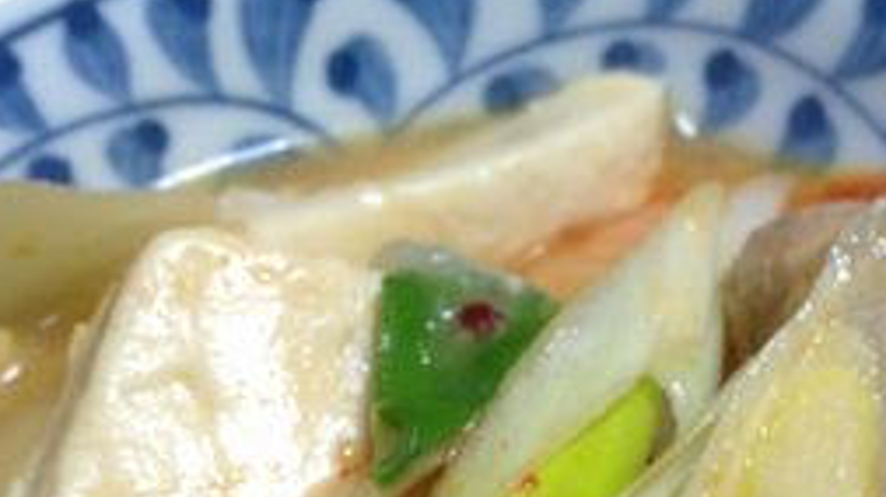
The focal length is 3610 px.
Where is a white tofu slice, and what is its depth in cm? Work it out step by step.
Position in the image: (481, 180)
Opposite edges: (232, 225), (667, 134)
Apparent span = sqrt((667 - 232)**2 + (225 - 134)**2) = 444 px
Real span ~ 4.0 cm
Depth = focal length * real span / apparent span = 3610 * 4.0 / 444 = 32.5 cm
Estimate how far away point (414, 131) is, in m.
0.342
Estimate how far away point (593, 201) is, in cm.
33.3
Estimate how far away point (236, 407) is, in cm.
29.8
